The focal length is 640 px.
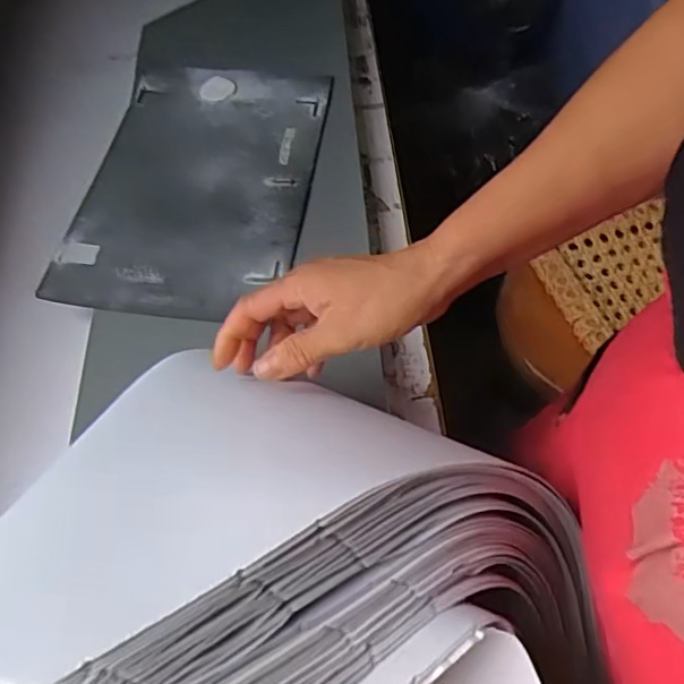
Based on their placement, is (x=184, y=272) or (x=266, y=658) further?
(x=184, y=272)

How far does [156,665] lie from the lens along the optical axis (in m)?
0.24

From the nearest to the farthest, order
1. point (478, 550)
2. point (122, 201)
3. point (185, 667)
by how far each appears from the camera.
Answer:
point (185, 667) → point (478, 550) → point (122, 201)

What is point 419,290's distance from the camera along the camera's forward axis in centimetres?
36.1

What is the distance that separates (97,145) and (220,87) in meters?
0.19

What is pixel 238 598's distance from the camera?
0.26m

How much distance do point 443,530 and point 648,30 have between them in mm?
299

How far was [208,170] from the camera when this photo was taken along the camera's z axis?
2.150 feet

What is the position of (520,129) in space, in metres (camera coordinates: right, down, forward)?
(0.325, -0.387, 1.164)

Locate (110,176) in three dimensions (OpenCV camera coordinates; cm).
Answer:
(-23.7, -16.9, 65.2)

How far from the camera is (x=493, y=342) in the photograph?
40.65 inches

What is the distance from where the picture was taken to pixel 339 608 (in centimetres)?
28.2

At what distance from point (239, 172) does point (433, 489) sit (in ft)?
1.48

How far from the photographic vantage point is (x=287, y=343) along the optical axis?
381 millimetres

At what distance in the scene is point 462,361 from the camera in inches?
41.21

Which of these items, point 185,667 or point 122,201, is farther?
point 122,201

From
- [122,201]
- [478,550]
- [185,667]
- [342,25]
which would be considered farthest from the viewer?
[342,25]

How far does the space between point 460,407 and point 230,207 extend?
0.59m

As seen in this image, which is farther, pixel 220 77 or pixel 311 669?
pixel 220 77

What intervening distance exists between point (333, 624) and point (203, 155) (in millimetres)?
516

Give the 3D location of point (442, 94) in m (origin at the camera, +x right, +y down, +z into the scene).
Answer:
(0.182, -0.448, 1.157)

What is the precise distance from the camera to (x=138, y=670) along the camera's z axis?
0.789 ft

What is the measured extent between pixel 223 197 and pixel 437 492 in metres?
0.43
